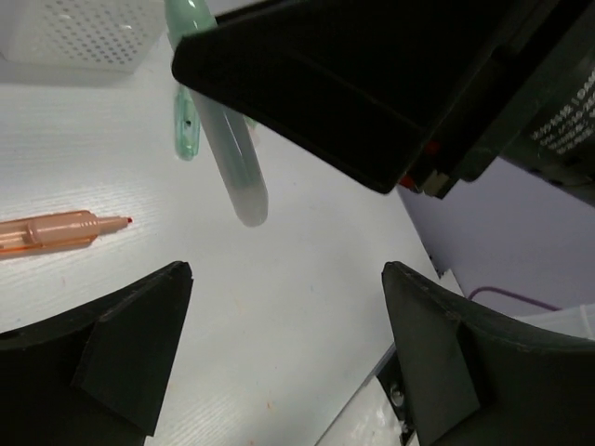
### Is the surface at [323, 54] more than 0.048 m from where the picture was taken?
yes

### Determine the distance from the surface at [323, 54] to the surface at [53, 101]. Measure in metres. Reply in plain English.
Looks like 0.316 m.

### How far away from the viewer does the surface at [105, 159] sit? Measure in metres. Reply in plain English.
Close to 0.332 m.

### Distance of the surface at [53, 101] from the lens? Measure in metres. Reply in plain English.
Roughly 0.316 m.

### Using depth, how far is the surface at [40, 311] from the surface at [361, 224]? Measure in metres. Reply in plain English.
Best guess: 0.463 m.

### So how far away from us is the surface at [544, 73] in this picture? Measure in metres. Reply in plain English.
Close to 0.097 m.

